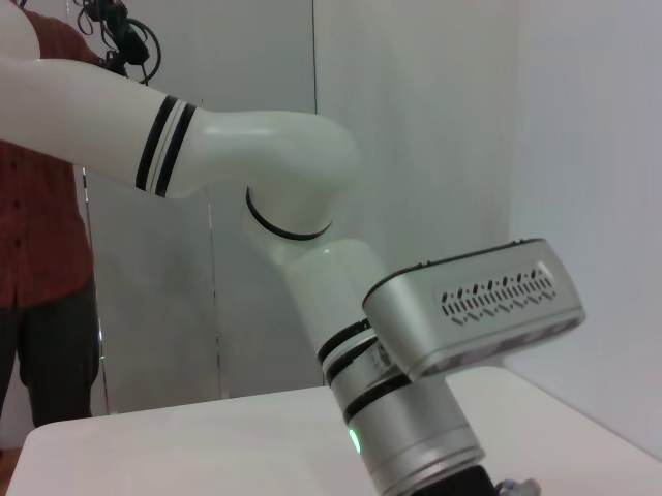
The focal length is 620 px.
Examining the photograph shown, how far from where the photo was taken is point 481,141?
3.645 feet

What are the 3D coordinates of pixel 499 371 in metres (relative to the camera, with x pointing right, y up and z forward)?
(0.211, -0.159, 0.824)

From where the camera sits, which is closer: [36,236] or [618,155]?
[618,155]

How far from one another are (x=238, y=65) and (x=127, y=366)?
90.1 cm

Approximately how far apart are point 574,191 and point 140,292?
1362 mm

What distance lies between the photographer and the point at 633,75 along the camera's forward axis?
60.8 cm

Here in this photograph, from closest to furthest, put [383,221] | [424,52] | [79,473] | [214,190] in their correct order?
[79,473], [424,52], [383,221], [214,190]

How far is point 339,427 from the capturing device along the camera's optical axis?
0.667m

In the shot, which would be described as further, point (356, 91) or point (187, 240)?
point (187, 240)

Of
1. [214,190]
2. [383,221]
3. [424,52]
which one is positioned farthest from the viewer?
[214,190]

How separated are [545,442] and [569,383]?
0.341 ft

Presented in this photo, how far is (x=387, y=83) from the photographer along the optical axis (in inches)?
56.22

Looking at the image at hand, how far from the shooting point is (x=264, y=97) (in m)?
1.759

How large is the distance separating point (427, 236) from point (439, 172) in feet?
0.467

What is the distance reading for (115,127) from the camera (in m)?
0.394

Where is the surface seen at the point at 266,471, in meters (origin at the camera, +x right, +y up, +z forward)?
(-0.066, -0.205, 0.582)

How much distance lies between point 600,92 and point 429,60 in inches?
25.39

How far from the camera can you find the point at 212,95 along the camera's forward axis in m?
1.711

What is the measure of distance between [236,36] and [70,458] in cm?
134.1

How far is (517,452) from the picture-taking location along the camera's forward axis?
622 mm

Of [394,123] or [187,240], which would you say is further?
[187,240]

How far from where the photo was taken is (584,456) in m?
0.615

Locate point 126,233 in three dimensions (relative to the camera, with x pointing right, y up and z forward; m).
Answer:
(-0.578, 0.047, 1.726)
